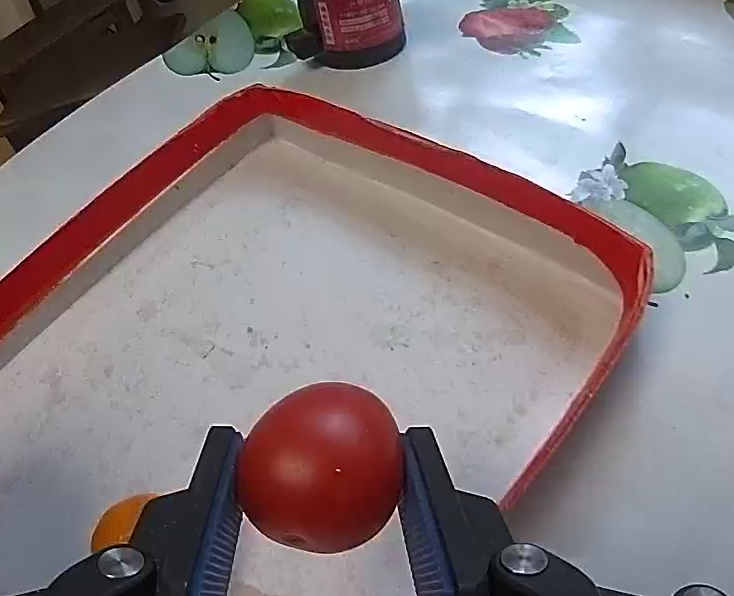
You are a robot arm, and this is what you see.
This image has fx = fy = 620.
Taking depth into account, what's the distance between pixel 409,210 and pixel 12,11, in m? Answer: I'd say 2.009 m.
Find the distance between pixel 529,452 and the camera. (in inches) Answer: The depth is 7.2 in.
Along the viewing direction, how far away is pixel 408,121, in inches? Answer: Pixel 408,121 sits about 11.6 in away.
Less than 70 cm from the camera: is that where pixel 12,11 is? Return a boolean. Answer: false
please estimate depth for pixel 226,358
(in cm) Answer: The camera is 22.0 cm from pixel 226,358.
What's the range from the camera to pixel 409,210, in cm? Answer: Maybe 25.1 cm.
